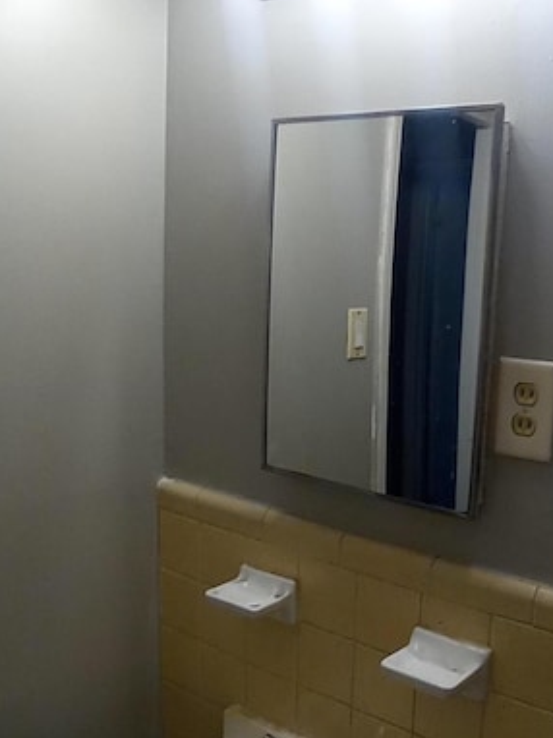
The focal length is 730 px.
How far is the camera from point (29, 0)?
116 centimetres

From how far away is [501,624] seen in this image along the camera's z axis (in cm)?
95

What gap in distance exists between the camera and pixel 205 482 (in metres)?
1.36

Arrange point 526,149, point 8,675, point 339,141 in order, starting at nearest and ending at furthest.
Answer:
point 526,149, point 339,141, point 8,675

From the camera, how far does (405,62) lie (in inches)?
39.8

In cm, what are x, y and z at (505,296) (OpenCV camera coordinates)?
(31, -9, 93)

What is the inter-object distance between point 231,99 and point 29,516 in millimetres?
757

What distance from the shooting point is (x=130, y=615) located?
1.41 meters

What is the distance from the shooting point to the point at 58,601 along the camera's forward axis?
1310 mm

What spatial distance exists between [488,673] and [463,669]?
0.13 feet

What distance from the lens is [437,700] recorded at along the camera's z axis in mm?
1030

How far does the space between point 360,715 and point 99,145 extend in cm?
101

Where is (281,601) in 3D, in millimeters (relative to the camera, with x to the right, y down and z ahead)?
(16, 382, 1185)

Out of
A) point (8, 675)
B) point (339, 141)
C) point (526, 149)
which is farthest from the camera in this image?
point (8, 675)

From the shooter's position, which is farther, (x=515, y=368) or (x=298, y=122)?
(x=298, y=122)

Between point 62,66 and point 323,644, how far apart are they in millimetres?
998

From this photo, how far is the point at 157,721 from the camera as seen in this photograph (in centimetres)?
150

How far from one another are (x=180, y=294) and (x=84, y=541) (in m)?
0.47

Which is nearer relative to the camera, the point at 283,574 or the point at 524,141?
the point at 524,141

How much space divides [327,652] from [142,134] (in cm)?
93

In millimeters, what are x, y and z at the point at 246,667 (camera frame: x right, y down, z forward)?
(-44, 536, 1303)

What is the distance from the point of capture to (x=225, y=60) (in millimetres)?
1232

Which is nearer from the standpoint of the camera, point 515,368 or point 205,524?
point 515,368
